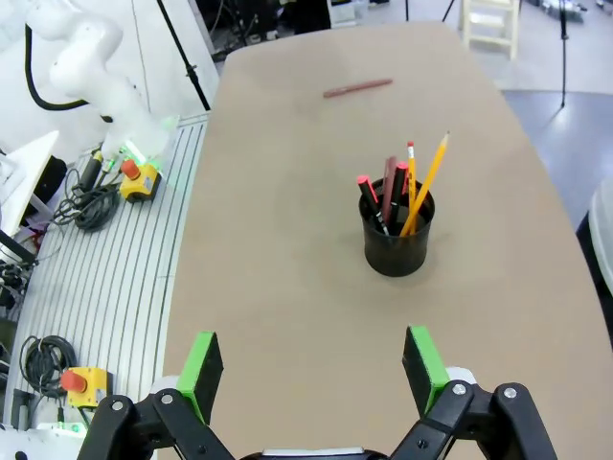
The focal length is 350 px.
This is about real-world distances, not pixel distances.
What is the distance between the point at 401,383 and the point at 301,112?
0.506 metres

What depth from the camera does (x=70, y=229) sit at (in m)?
0.818

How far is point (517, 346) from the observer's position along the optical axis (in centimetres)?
34.9

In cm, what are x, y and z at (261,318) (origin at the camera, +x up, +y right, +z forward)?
(-10.1, -6.0, 43.8)

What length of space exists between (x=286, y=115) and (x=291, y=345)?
0.433 m

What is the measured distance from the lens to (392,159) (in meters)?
0.371

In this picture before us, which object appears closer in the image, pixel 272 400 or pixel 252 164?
pixel 272 400

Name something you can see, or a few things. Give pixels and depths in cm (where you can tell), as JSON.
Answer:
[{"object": "holder", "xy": [395, 231]}, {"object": "pen", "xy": [356, 88], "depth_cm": 64.3}]

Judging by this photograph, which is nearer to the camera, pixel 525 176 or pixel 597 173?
pixel 525 176

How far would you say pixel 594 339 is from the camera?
0.321 m

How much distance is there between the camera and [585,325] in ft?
1.097

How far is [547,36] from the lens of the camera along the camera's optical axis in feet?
7.437

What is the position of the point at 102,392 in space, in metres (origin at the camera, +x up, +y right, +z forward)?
(-0.279, -0.377, 0.516)

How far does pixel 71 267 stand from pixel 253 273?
59.2 cm

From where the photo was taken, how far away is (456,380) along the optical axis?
0.323 ft

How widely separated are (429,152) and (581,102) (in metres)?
2.305

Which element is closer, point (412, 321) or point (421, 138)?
point (412, 321)

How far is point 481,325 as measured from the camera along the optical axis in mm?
374
